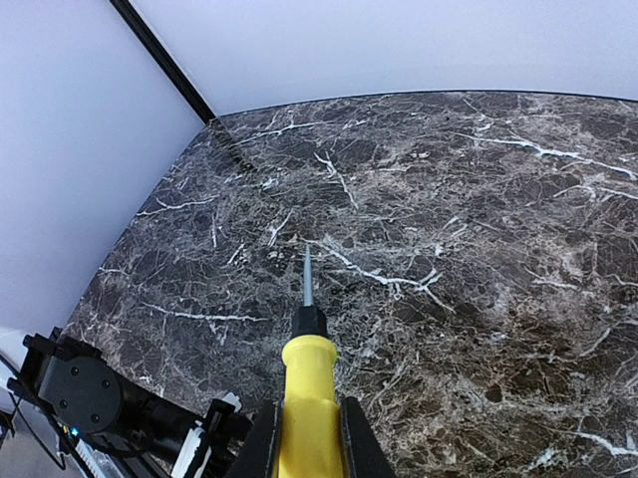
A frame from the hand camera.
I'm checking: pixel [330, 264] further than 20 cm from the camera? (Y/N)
Y
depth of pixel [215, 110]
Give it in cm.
From the viewpoint of this photo, pixel [215, 110] is 92.1 cm away.
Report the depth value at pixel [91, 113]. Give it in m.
In camera coordinates, pixel [91, 113] has a depth of 0.677 m.
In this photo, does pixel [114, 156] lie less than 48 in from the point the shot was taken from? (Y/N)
Y
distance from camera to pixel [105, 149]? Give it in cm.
The camera is separated from pixel [105, 149] by 72.5 cm.
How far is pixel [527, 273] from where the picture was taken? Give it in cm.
Pixel [527, 273] sits 30.0 cm from the camera.
